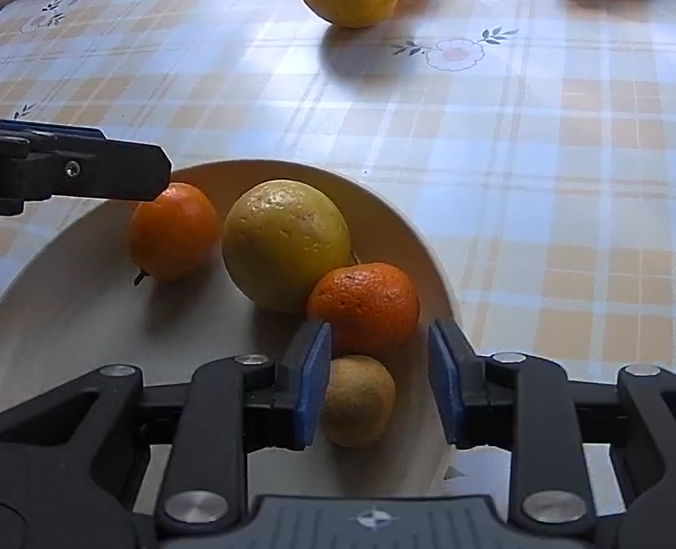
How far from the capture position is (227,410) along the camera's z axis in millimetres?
82

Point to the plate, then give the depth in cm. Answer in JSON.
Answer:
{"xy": [52, 337], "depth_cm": 23.7}

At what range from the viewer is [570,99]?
256 mm

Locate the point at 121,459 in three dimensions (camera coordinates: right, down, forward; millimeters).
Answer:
(-30, 26, 78)

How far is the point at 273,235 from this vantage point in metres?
0.195

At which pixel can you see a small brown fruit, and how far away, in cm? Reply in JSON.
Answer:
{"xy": [359, 400], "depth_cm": 16.6}

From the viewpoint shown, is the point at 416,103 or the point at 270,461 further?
the point at 416,103

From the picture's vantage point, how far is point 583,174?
0.229 meters

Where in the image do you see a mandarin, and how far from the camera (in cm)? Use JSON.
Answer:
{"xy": [364, 309], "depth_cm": 18.0}

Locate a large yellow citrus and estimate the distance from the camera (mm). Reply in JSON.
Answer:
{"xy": [287, 246], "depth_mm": 195}

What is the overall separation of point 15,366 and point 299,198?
0.450ft

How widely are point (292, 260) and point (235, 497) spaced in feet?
0.443

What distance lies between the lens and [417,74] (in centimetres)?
29.2

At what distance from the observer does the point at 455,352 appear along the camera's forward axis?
0.354 feet

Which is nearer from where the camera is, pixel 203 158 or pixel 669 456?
pixel 669 456

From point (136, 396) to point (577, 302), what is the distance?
0.157m

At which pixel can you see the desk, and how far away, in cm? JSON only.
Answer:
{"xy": [665, 149], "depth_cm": 22.5}

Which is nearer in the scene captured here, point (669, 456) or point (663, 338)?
point (669, 456)

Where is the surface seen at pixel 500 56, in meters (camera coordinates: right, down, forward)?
(0.082, -0.108, 0.285)

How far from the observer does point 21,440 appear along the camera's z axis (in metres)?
0.074

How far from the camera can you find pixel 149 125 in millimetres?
321

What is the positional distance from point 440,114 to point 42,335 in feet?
0.663
